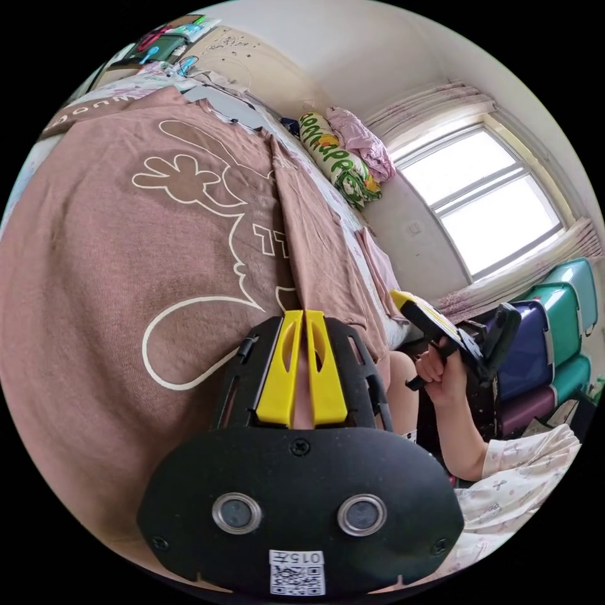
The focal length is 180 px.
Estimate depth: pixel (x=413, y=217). Somewhere near 1385 mm.
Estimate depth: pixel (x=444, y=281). Somewhere near 1256 mm.
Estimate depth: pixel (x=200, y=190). Somewhere near 172 mm.
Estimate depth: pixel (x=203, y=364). Somewhere near 120 mm.
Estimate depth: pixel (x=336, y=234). Somewhere near 472 mm.
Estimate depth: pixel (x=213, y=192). Somewhere near 191 mm.
